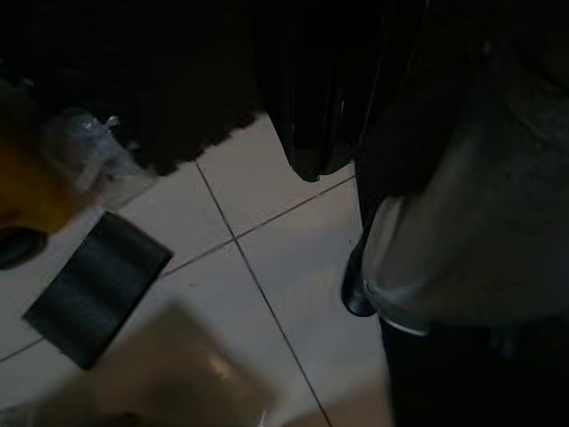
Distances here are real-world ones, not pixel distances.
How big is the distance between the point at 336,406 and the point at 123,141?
1.727 feet

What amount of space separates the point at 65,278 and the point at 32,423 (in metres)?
0.218

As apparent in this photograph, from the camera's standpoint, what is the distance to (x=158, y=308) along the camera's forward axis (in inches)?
24.28

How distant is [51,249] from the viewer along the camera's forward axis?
0.629m

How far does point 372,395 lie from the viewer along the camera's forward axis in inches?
22.73

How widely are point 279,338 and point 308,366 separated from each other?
0.208 feet

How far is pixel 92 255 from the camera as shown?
624 millimetres

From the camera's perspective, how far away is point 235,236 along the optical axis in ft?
2.133

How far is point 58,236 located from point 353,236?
503 mm

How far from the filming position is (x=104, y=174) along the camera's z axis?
63.5 cm

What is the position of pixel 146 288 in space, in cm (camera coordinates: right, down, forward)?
(-22.9, 12.5, 62.2)

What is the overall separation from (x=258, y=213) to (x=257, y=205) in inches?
0.62

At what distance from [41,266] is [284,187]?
0.429 meters

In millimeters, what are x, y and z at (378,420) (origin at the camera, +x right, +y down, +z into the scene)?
(145, 318, 568)

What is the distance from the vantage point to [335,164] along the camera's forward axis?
9.8cm

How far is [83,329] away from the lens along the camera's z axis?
598 millimetres

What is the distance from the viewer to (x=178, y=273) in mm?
632

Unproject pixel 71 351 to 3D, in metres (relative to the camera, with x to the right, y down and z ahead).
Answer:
(-0.338, 0.220, 0.590)
